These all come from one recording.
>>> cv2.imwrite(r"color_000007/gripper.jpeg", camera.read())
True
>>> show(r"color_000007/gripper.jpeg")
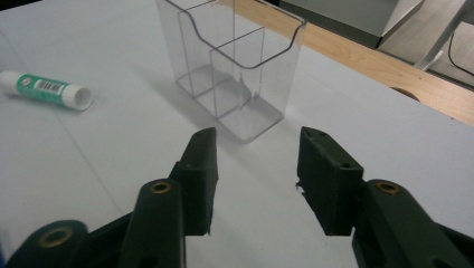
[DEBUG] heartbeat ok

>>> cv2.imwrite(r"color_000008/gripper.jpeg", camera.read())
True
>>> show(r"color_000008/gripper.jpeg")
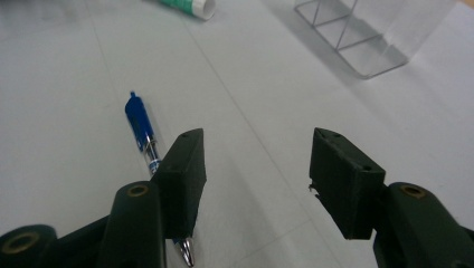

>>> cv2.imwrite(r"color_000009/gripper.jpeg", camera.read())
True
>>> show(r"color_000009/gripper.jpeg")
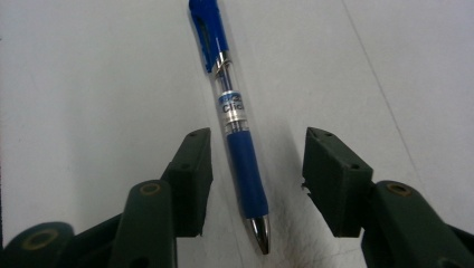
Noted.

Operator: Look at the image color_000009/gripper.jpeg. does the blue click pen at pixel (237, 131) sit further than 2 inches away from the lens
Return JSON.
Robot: {"answer": true}
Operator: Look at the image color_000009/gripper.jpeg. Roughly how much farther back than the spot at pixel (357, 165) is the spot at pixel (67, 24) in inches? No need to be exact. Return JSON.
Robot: {"answer_in": 3}
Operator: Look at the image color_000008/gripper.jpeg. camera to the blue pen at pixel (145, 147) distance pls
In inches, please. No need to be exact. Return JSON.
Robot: {"answer_in": 7}
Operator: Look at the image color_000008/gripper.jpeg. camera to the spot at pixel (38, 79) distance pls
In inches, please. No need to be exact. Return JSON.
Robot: {"answer_in": 9}
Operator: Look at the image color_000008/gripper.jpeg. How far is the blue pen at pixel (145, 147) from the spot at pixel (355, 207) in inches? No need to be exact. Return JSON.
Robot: {"answer_in": 6}
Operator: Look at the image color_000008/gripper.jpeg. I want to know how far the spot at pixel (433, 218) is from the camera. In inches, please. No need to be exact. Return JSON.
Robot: {"answer_in": 2}
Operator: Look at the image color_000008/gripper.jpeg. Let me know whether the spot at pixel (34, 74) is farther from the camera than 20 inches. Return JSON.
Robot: {"answer": false}
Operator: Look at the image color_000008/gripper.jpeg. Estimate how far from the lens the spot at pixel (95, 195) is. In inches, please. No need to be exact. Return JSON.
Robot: {"answer_in": 7}
